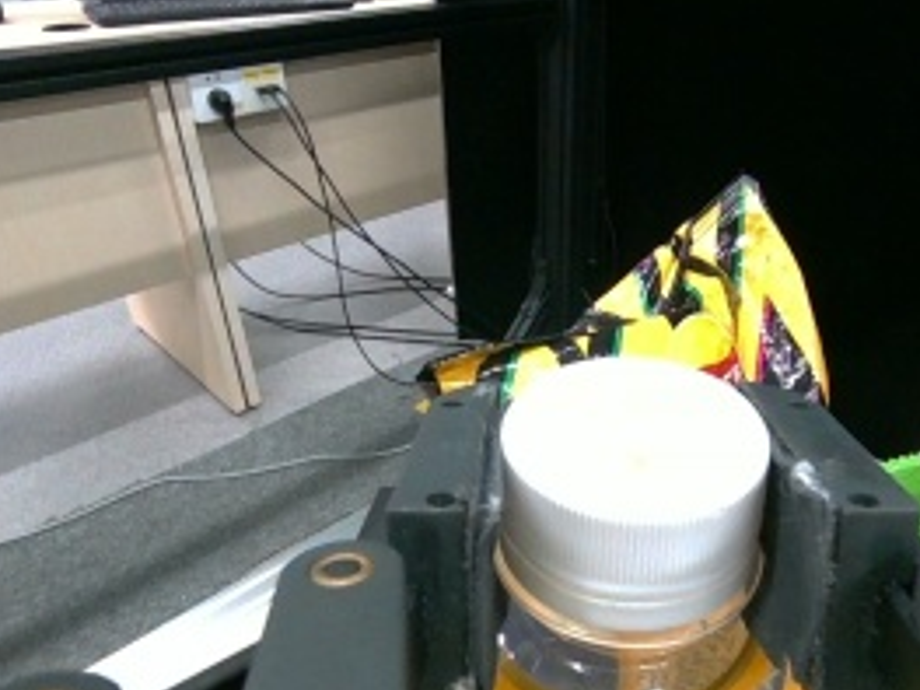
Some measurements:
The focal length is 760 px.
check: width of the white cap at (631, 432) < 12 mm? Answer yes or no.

no

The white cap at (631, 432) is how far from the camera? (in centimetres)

around 8.6 cm

